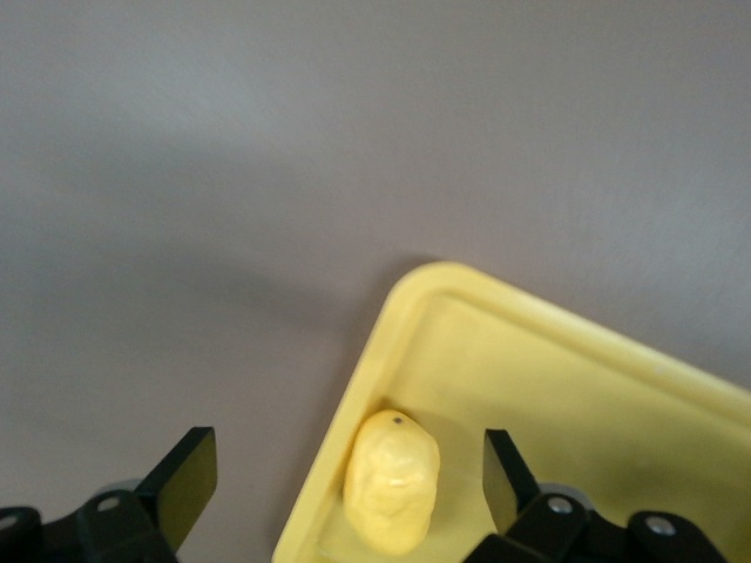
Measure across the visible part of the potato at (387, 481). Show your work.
Physical span ≈ 5.8 cm
Opposite edges: (345, 473), (437, 491)
Span in the image = √((437 - 345)² + (491 - 473)²) = 94 px
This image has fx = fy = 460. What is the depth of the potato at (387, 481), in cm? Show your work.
Depth = focal length × physical span / span in the image = 460 × 5.8 / 94 = 28.4 cm
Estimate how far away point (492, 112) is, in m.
0.258
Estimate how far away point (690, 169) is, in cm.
25.0
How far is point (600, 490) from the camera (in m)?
0.288
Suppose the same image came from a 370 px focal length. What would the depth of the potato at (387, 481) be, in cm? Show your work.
Depth = focal length × physical span / span in the image = 370 × 5.8 / 94 = 22.8 cm
